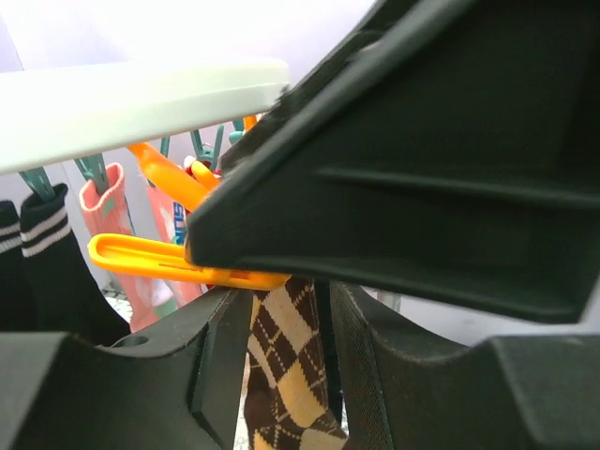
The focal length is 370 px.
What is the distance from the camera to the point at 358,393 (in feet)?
0.270

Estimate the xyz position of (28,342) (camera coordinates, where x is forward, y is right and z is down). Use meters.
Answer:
(0.033, -0.024, 0.010)

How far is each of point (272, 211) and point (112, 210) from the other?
327 mm

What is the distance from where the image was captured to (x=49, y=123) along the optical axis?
75 mm

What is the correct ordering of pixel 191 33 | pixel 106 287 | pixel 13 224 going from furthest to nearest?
pixel 106 287, pixel 191 33, pixel 13 224

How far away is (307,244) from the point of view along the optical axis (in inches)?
3.09

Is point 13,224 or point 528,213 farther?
point 13,224

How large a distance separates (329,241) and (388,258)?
0.043ft

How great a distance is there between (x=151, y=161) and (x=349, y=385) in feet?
0.261

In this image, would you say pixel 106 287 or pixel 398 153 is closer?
pixel 398 153

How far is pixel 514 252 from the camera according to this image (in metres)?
0.076

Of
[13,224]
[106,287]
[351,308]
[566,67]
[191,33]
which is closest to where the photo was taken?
[566,67]

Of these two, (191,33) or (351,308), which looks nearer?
(351,308)

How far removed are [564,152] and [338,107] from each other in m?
0.042

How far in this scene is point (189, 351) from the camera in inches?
2.67

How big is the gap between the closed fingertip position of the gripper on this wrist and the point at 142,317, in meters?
0.346

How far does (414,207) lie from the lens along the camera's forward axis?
0.073 meters

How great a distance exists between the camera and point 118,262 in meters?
0.103

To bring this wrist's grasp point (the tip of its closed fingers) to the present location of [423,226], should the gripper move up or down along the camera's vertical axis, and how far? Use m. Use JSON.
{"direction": "up", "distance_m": 0.018}

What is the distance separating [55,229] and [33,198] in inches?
1.52

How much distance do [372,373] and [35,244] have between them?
38.3 cm

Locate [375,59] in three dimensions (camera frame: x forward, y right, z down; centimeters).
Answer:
(6.1, 1.4, -2.8)

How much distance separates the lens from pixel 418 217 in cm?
7.4

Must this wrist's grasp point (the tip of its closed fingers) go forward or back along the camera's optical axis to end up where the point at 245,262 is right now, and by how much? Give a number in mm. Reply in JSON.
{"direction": "back", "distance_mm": 68}

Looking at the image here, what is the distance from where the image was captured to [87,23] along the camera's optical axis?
1.637 ft

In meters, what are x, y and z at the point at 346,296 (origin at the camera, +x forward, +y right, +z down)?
(0.106, 0.015, 0.020)

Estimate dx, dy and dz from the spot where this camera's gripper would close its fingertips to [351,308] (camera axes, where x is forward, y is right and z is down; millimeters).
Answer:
(-51, 17, 3)
